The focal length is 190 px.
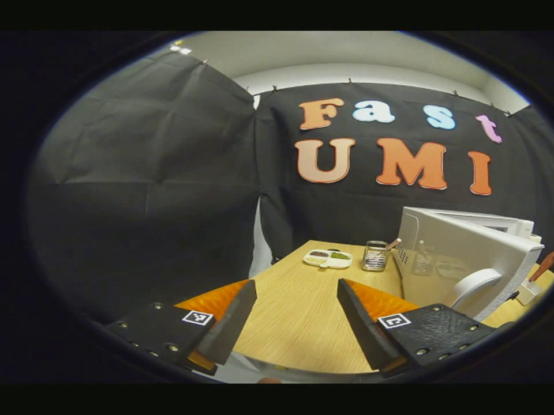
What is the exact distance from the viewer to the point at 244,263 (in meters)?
1.089

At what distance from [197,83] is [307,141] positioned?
0.753 m

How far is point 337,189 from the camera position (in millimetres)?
920

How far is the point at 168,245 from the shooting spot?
2.031ft

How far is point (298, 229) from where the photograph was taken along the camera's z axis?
1.103 metres

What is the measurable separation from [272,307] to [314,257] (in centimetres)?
32.4

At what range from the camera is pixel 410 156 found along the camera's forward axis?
71.6cm

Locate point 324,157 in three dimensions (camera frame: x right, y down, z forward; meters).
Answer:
(0.251, -0.310, 0.935)

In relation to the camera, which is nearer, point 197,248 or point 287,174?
point 197,248

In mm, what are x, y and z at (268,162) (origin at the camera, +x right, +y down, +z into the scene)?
(-60, -324, 1134)

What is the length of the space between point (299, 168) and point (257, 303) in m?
0.838

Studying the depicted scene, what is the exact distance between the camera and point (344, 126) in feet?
2.901

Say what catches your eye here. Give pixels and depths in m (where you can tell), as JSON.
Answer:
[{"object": "microwave", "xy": [463, 259]}, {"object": "wooden worktop", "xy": [300, 311], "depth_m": 0.328}]

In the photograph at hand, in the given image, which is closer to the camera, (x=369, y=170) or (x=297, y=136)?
(x=369, y=170)

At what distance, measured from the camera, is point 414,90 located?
68.4 cm

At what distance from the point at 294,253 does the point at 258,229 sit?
1.650ft

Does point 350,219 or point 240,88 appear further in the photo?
point 240,88

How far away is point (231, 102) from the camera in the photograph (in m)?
0.988
